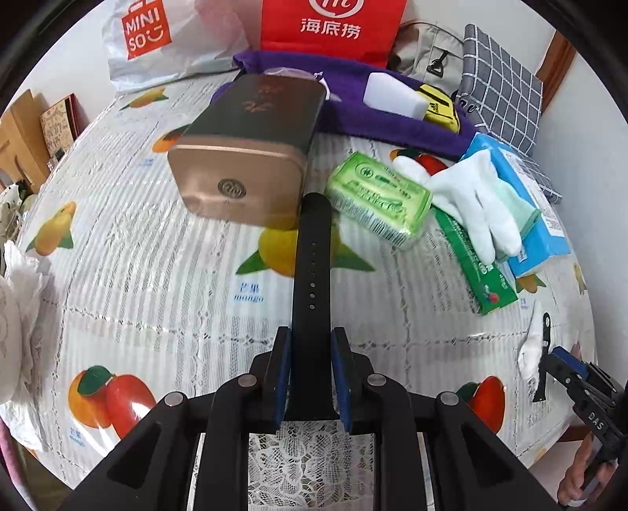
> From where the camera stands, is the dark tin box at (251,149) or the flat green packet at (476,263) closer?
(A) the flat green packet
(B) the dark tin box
B
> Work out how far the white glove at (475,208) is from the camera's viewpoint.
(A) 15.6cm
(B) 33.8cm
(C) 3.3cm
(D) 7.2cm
A
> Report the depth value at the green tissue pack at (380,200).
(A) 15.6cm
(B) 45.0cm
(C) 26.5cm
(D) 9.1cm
A
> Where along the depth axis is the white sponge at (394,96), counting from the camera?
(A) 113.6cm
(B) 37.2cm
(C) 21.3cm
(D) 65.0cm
C
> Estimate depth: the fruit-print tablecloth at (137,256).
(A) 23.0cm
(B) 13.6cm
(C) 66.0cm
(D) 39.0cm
B
